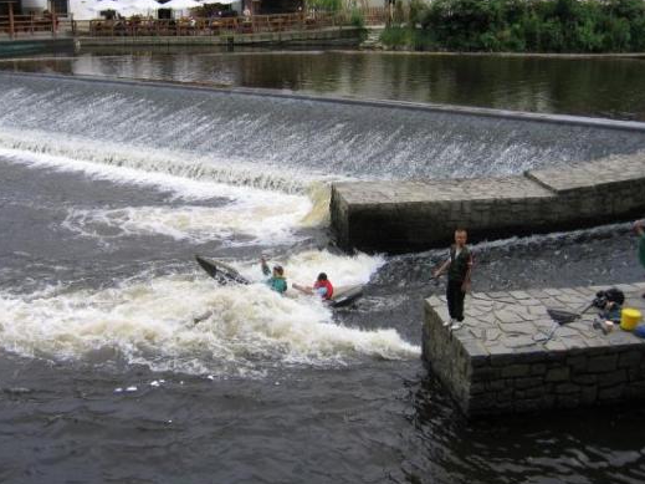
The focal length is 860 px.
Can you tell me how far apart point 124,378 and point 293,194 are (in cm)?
862

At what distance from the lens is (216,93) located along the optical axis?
2414 cm

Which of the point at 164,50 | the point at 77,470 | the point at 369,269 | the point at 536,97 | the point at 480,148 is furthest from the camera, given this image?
the point at 164,50

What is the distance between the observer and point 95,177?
67.6ft

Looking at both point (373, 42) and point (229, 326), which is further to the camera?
point (373, 42)

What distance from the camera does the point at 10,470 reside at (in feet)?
29.5

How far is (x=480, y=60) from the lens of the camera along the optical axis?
38018mm

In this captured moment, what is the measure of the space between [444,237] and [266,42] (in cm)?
3019

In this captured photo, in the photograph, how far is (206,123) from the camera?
22.7m

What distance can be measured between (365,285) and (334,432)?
166 inches

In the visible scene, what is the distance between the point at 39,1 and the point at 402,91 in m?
24.5

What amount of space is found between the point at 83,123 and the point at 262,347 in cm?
1498

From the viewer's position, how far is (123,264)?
14528mm

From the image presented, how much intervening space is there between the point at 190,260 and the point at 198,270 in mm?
684

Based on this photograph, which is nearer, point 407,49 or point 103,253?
point 103,253

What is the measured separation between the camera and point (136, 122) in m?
23.7

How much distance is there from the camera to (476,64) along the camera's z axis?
36.5 meters

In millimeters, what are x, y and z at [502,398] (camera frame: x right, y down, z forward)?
(2003, 1741, 9664)

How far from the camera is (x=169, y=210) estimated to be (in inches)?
696

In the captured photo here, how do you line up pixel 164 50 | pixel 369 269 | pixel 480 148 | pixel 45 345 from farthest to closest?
pixel 164 50, pixel 480 148, pixel 369 269, pixel 45 345

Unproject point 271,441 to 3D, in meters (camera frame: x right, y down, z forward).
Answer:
(-0.57, 2.20, 9.54)

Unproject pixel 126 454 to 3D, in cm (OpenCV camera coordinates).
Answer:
(-213, 230, 927)

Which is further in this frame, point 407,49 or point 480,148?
point 407,49
